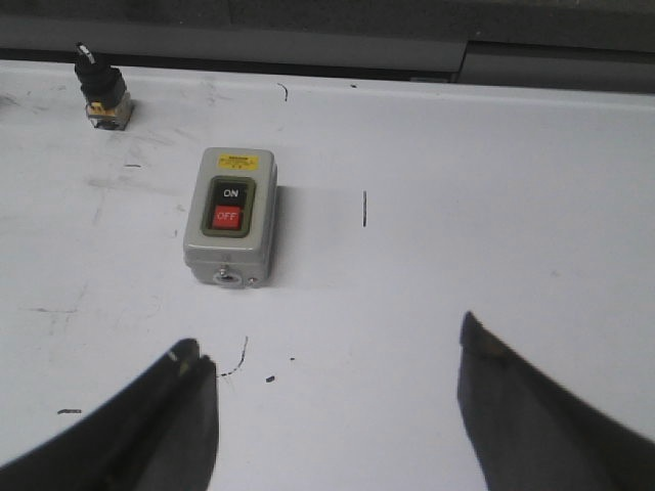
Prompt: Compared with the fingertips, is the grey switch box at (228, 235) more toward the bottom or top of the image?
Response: top

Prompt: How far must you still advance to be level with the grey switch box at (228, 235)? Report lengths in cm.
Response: approx. 22.3 cm

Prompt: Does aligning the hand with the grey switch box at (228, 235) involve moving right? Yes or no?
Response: no

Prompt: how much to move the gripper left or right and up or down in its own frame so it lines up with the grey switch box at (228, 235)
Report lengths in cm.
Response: 7.0 cm left, 5.1 cm down

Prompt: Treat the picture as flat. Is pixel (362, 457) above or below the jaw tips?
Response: below

